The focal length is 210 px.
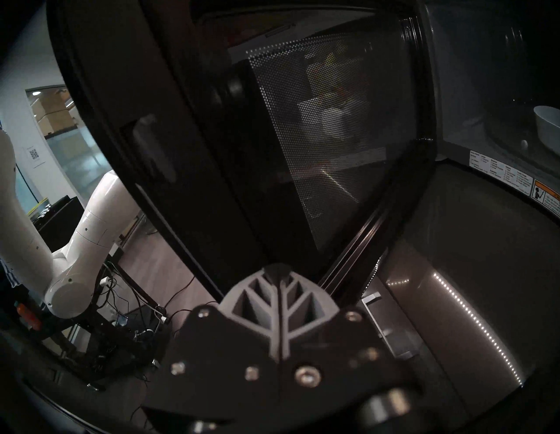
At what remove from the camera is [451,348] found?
0.147 metres

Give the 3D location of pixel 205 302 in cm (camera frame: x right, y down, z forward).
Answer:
(-50.8, 64.0, 145.6)

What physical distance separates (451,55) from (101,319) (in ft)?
4.870

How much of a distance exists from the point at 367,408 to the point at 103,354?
186.8cm

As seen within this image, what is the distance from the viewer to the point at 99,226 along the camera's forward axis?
34.5 cm

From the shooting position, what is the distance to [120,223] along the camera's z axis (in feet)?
1.219

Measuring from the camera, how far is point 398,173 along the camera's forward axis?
31.6cm

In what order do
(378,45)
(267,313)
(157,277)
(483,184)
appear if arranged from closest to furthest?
(267,313) < (378,45) < (483,184) < (157,277)

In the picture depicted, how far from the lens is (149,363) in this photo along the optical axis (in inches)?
42.62

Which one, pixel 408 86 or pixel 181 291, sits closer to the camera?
pixel 408 86

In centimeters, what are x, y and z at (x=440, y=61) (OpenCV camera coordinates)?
(25.4, -23.4, 26.8)

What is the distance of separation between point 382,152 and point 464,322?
21.9 cm

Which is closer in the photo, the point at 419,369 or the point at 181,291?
the point at 419,369

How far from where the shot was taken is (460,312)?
0.166 m

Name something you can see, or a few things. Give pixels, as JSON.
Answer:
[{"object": "bowl", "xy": [546, 127]}]

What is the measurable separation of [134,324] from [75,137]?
9.446 ft

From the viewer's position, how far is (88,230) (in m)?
0.336

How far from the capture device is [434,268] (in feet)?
0.704
